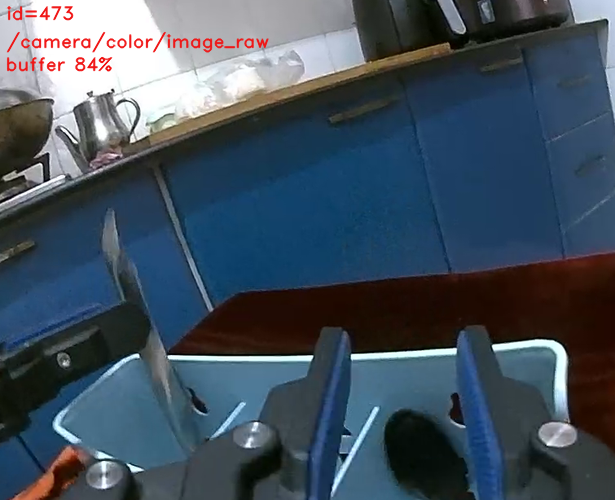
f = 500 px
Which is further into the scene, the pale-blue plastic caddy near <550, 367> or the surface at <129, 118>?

the surface at <129, 118>

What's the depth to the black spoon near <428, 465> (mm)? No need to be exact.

150 millimetres

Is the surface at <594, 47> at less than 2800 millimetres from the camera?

yes

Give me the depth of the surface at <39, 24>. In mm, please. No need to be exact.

987 millimetres

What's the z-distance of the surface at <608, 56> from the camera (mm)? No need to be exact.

1166 millimetres

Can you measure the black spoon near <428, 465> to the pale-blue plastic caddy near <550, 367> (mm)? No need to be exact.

54 millimetres

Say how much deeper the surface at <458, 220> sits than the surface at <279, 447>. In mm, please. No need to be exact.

893 millimetres

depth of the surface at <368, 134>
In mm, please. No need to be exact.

853 millimetres

